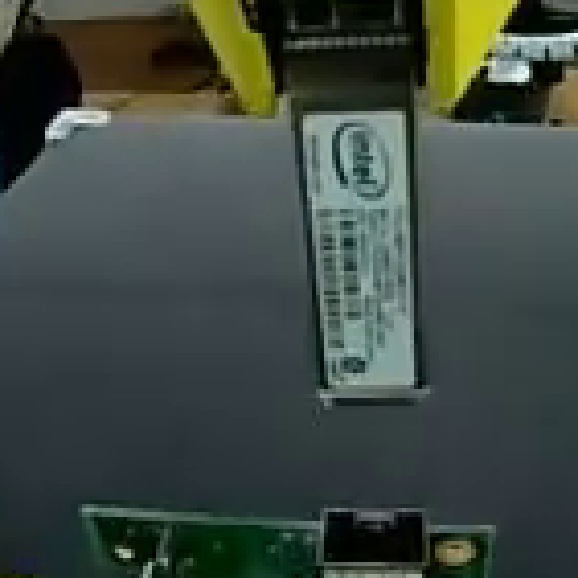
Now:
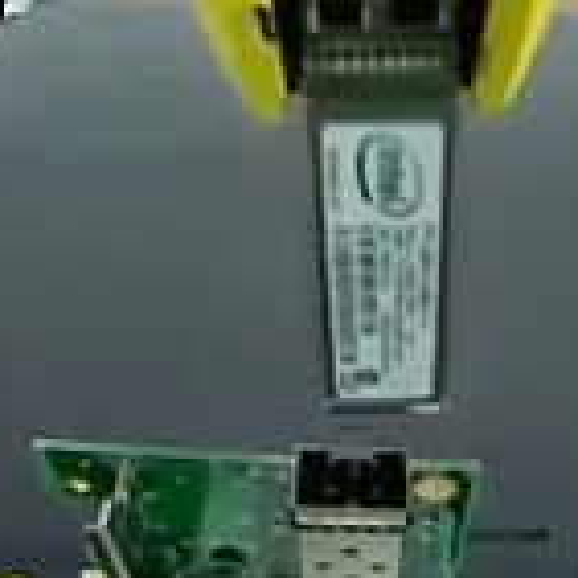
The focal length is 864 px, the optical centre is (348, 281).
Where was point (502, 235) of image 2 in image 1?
[529, 344]
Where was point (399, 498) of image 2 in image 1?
[417, 555]
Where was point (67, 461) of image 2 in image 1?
[112, 527]
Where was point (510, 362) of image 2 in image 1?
[539, 464]
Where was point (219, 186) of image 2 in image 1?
[256, 302]
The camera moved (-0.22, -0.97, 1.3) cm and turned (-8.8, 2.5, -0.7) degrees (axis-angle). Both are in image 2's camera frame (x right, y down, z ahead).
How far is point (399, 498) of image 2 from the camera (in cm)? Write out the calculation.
In image 1: (417, 555)
Lens distortion: too large to triangulate
Depth by eye ≈ 11.6 cm
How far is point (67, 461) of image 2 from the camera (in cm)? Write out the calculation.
In image 1: (112, 527)
Lens distortion: too large to triangulate
Depth by eye ≈ 12.3 cm
